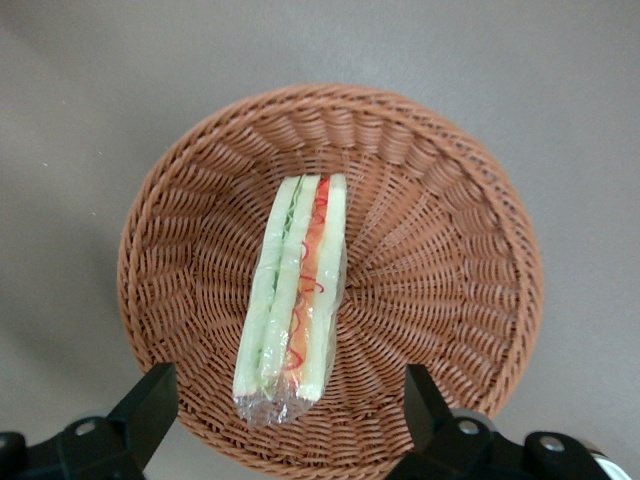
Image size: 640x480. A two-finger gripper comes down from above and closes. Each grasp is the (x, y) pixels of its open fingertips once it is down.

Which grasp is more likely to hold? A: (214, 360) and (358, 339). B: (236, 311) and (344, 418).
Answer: A

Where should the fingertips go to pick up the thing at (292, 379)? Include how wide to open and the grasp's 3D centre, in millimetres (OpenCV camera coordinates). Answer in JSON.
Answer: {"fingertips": [[210, 344], [361, 343]], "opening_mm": 87, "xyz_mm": [-22, 56, 220]}

